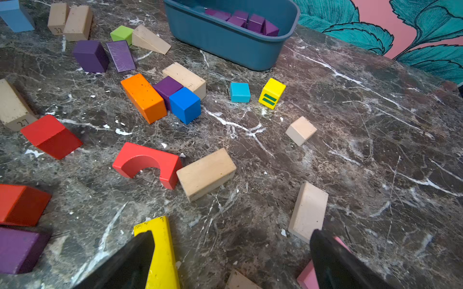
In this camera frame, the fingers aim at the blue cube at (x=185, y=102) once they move up.
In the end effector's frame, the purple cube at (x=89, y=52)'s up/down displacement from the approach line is 3.9 inches up.
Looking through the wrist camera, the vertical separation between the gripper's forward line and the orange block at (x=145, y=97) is 1.9 inches up.
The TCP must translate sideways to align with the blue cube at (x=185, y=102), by 2.4 inches left.
